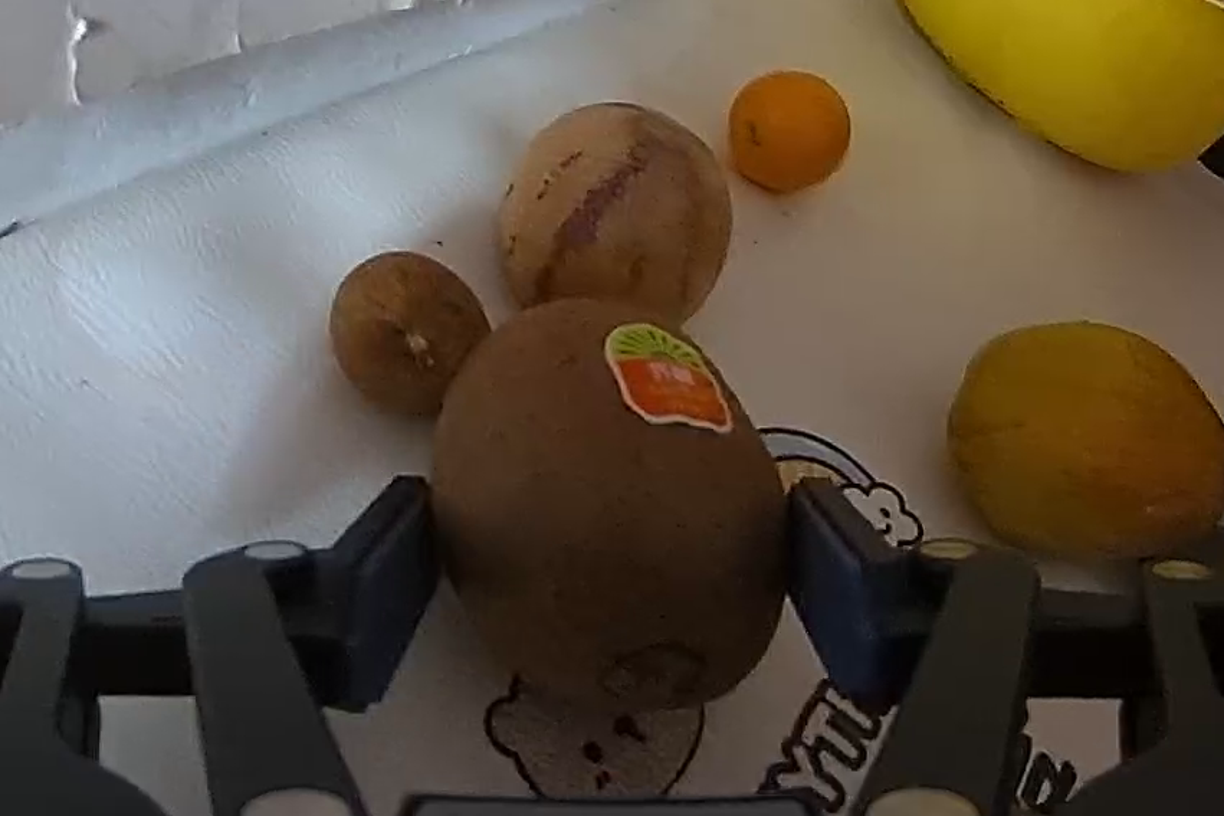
[request] Before I do anything, I need to know how wide the kiwi near column 610, row 508 is. Roughly is fine.
[reply] 5 cm
[request] The tan fruit near column 617, row 203 vs the kiwi near column 610, row 508, which is nearer the lens?
[reply] The kiwi
[request] Measure the straight-line distance from the tan fruit near column 617, row 203 to the kiwi near column 610, row 508. Roughly is fine.
[reply] 9 cm
